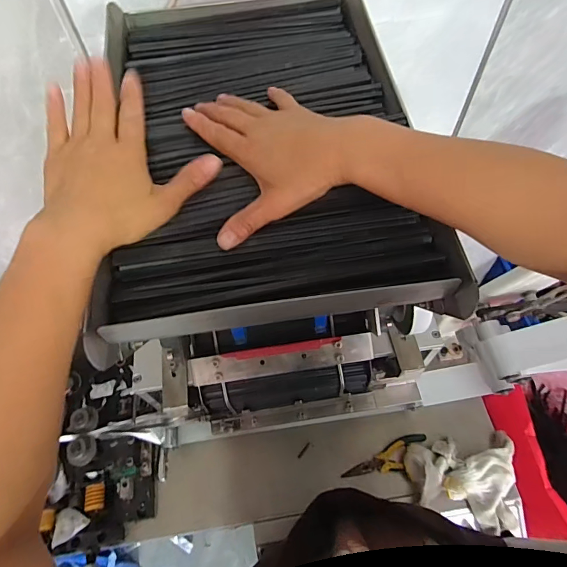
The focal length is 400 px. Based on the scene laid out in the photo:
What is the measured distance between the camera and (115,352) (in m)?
0.30

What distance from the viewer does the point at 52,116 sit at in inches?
12.20

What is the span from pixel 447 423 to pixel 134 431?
1.887ft

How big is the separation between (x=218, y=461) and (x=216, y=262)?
52.9cm

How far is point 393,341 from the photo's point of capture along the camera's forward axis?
2.173ft

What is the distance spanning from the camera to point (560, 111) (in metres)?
0.85

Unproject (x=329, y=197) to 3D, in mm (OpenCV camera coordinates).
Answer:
(38, -72, 340)

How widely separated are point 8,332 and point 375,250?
0.26m

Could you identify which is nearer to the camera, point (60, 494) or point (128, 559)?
point (60, 494)

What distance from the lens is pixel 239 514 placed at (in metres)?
0.71

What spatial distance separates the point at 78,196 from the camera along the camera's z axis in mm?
268

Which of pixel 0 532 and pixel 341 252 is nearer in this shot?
pixel 0 532

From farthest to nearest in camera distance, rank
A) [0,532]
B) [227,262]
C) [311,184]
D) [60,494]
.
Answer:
[60,494] > [227,262] > [311,184] > [0,532]

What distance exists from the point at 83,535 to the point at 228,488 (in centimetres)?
23.2

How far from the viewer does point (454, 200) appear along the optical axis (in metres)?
0.26

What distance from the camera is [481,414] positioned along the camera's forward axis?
0.74 metres

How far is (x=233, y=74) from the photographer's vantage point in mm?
411

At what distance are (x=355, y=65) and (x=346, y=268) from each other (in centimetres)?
21.8

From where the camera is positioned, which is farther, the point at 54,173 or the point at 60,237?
the point at 54,173

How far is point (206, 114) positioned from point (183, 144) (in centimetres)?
3.6

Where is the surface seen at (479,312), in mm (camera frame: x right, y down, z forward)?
(329, 49, 677)

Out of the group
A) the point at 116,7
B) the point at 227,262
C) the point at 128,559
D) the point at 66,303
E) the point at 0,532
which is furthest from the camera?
the point at 128,559

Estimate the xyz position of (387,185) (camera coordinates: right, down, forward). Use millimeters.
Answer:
(70, -66, 273)
